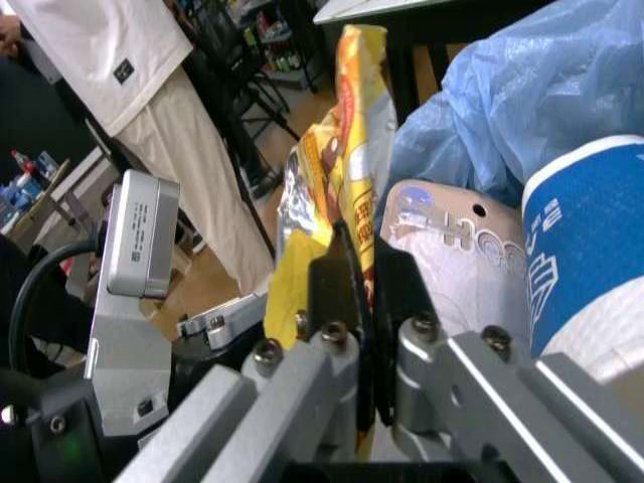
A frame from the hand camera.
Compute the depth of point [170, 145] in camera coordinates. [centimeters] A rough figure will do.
I'd say 97 centimeters.

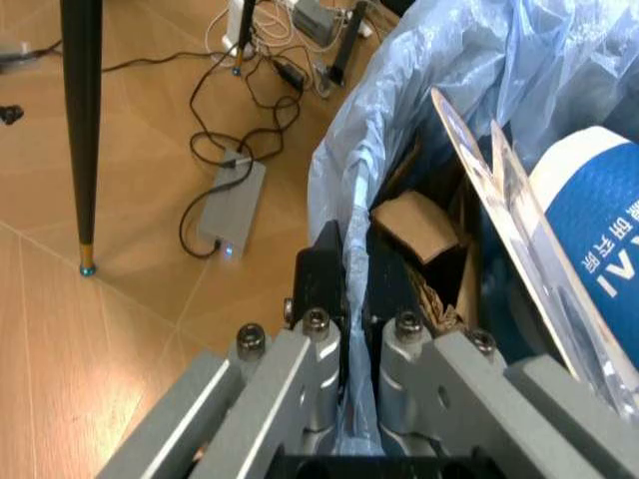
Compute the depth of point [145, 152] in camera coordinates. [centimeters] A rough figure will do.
I'd say 96 centimeters.

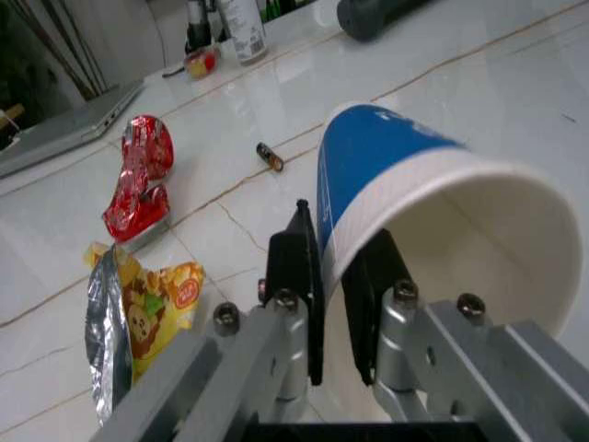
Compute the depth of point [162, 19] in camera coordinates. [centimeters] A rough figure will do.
I'd say 228 centimeters.

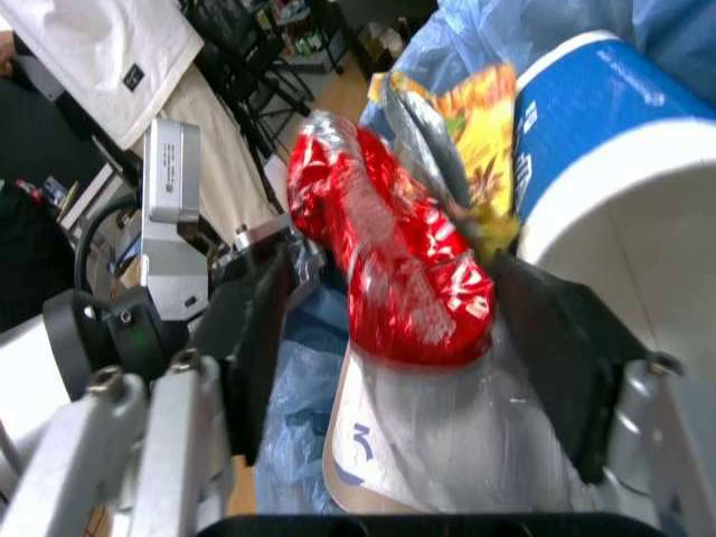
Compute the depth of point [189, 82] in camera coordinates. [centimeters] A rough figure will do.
I'd say 96 centimeters.

